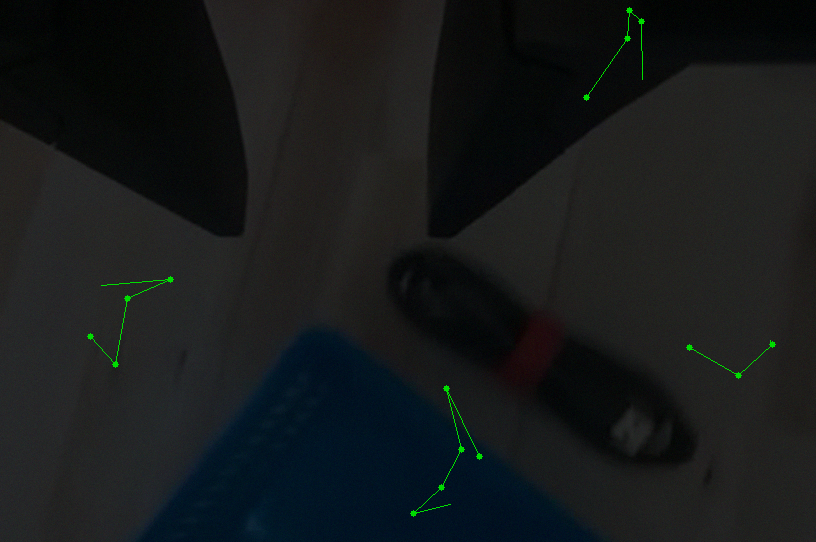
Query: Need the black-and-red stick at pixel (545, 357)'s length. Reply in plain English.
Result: Around 13.3 cm long.
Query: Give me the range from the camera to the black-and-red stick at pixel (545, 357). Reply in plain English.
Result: 27.0 cm.
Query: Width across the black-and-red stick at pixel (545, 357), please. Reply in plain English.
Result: I'd put it at 3.0 cm.
